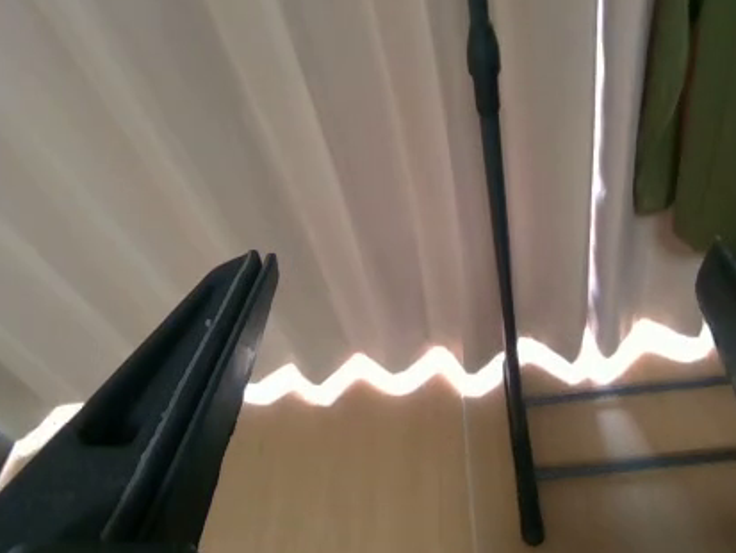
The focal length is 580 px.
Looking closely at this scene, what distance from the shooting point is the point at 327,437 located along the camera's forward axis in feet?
4.425

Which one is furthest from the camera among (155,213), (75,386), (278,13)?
(75,386)

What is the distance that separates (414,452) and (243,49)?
0.869m

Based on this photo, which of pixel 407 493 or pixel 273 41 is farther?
pixel 407 493

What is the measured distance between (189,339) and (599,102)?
31.65 inches

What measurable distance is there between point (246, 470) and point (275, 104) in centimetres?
85.8

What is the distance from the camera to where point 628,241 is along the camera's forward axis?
3.240 ft

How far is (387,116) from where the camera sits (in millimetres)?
877

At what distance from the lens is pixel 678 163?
843 mm

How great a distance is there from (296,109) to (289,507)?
0.849 m

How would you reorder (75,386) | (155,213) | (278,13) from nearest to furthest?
1. (278,13)
2. (155,213)
3. (75,386)

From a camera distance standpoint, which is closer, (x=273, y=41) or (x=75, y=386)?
(x=273, y=41)

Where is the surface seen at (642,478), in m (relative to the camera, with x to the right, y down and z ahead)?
(0.535, 0.397, 1.065)

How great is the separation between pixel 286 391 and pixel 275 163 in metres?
0.672

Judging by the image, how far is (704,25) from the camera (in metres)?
0.672

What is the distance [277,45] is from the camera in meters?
0.784

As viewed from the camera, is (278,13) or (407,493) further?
(407,493)

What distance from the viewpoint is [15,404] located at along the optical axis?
150.5cm

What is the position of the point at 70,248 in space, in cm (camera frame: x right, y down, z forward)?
(-51.7, -4.8, 108.9)

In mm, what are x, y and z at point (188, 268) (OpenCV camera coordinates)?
(-327, -14, 1116)

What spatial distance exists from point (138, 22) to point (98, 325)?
2.260ft

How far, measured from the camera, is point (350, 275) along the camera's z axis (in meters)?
1.119

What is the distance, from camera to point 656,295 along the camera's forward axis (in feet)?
3.626
